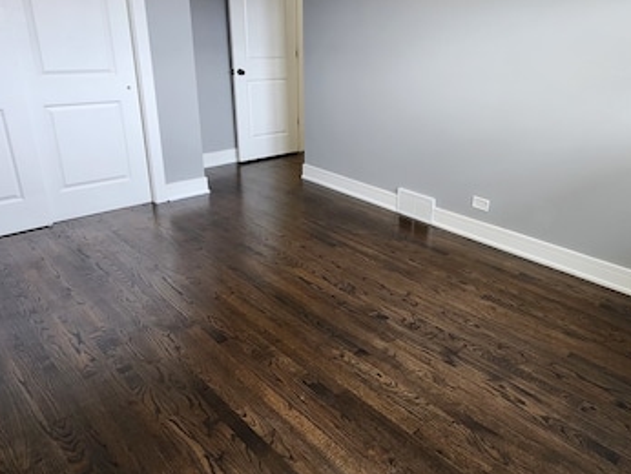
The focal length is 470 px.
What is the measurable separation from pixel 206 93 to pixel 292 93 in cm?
100

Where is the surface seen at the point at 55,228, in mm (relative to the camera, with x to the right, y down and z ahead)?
(-1862, -78, 3665)

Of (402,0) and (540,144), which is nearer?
(540,144)

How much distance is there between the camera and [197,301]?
2.69 m

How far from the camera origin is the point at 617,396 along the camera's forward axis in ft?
6.31

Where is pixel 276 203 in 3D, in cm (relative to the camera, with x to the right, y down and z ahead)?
(-31, -31, 415)

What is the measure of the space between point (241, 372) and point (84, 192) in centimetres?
242

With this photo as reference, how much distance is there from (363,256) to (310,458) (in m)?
1.63

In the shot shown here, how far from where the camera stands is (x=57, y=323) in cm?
255

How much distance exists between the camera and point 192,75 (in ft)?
13.2

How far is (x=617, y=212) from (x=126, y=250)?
3095 millimetres

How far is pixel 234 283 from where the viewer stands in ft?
9.38

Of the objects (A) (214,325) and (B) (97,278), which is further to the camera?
(B) (97,278)

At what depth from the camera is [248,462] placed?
68.1 inches

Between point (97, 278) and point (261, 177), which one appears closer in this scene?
point (97, 278)

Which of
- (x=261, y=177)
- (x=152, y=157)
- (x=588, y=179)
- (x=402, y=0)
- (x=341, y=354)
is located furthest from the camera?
(x=261, y=177)

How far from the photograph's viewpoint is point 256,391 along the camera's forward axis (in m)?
2.04

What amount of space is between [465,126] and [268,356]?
210 cm

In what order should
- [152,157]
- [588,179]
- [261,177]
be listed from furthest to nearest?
[261,177]
[152,157]
[588,179]

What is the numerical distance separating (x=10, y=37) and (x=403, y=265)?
294 centimetres

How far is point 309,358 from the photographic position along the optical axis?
2225 millimetres

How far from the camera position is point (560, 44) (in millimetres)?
2581

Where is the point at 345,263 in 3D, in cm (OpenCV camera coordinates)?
(22, 16, 309)
